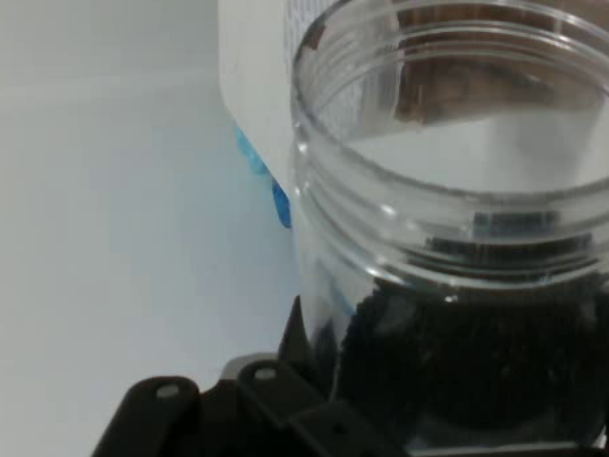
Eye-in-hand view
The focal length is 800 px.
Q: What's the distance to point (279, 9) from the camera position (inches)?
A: 25.1in
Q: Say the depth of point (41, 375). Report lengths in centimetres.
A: 70.7cm
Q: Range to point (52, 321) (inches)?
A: 29.7in
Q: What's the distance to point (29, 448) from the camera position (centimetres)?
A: 65.2cm
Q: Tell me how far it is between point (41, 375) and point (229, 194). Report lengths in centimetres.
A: 31.5cm
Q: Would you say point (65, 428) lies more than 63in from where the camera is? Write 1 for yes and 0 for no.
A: 0
